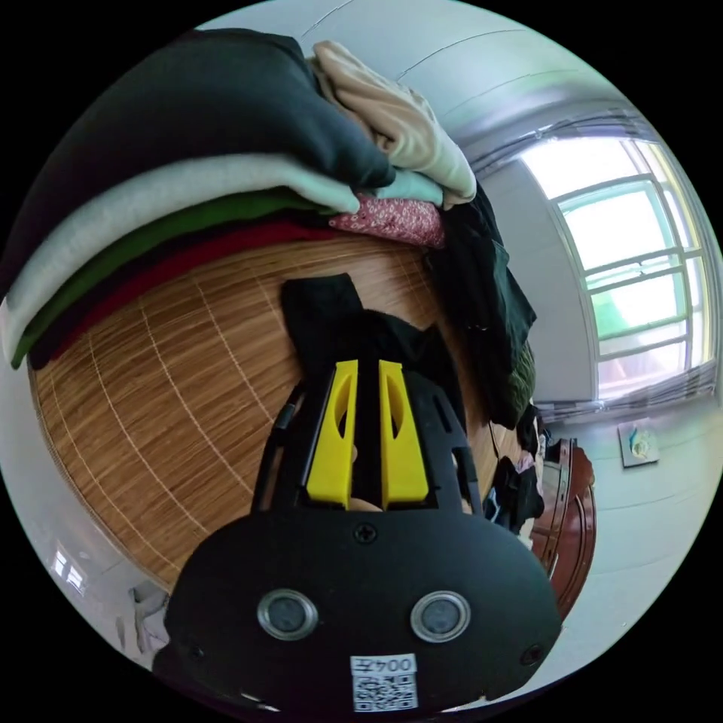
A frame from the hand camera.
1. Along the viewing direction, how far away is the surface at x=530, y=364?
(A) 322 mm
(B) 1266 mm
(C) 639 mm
(C) 639 mm
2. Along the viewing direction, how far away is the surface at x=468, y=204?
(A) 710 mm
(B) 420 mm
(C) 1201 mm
(B) 420 mm
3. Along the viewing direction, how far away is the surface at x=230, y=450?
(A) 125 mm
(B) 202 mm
(B) 202 mm
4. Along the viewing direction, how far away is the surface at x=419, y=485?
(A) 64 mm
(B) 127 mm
(A) 64 mm
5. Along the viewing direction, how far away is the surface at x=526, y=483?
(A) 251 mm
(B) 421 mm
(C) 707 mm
(C) 707 mm
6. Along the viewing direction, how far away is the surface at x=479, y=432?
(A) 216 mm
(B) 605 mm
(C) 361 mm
(B) 605 mm
